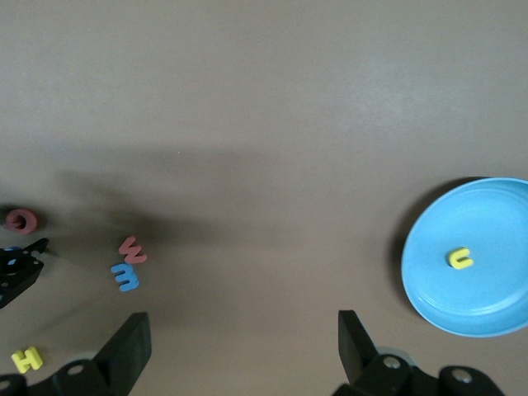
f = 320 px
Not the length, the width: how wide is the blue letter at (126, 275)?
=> 27 millimetres
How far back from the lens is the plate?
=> 393 millimetres
